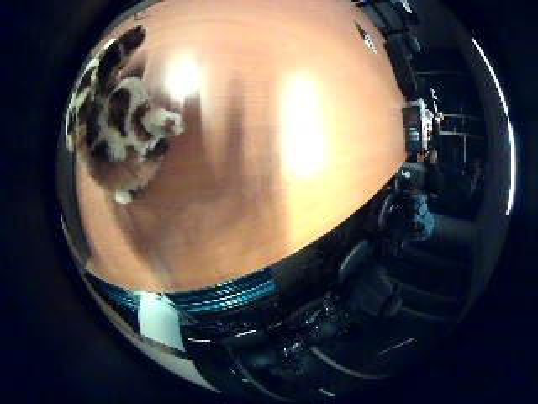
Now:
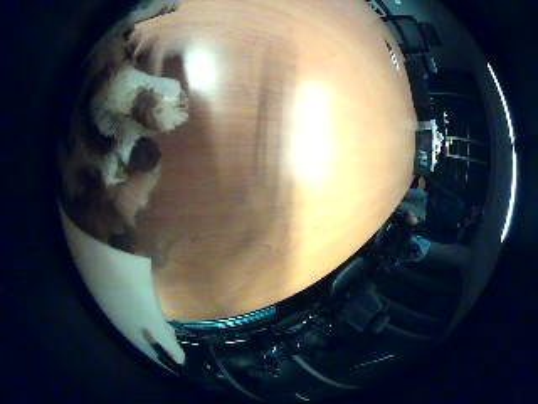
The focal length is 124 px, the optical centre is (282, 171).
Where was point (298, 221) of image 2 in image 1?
[270, 173]
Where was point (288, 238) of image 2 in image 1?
[264, 188]
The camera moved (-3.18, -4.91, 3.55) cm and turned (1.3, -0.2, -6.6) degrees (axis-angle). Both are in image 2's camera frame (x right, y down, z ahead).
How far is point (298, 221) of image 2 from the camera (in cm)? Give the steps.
Same point in image 1: (270, 173)
Lens distortion: small
With the camera's turn undone = (270, 173) rotated by (-1.3, 0.2, 6.6) degrees = (270, 174)
Shift in y = 174 - 221 = -47 px
Pixels from centre = 174 - 171 = 3 px
Depth = (focal length * move down - pixels from centre * move ahead) / shift = (124 * (-4.91) - 3 * 3.55) / (-47) = (-608.84 - 10.65) / (-47) = -619.49 / (-47) = 13.2 cm
